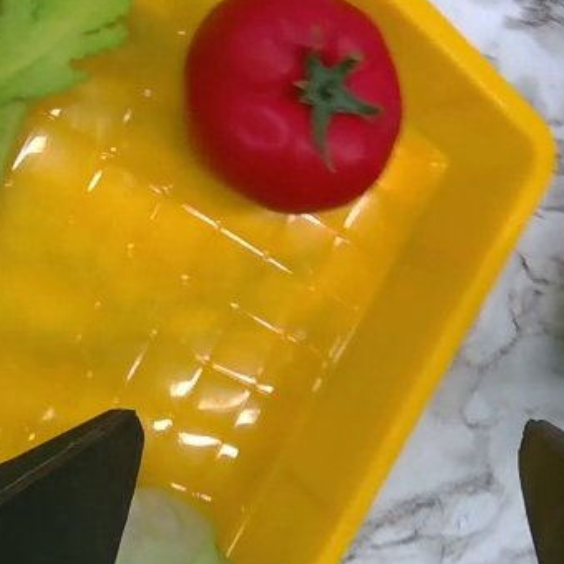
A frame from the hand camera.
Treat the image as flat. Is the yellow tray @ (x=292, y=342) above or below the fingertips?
above
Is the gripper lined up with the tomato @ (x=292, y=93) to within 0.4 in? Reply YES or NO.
NO
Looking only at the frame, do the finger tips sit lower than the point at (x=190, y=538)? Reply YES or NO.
NO
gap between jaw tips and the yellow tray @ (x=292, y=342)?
6.2 in
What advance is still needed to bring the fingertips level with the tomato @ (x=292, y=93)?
4.7 in
